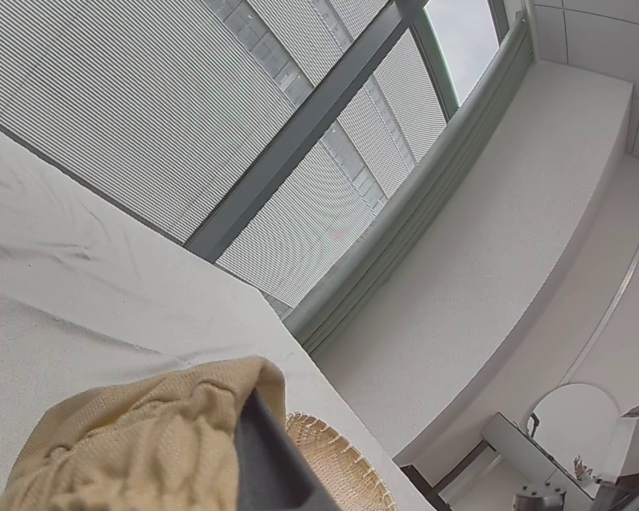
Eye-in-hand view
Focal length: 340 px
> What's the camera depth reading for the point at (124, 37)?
Its depth is about 0.84 metres.
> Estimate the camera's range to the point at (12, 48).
Roughly 0.61 metres.
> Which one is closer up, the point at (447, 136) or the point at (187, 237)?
That's the point at (187, 237).
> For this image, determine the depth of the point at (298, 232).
Roughly 1.70 metres from the viewpoint.
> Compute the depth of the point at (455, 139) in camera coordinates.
1.99 metres, roughly.
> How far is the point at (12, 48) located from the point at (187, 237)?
I get 1.02 metres.
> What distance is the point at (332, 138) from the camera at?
Roughly 1.55 metres.
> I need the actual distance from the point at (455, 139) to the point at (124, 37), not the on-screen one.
Best guess: 1.83 metres.
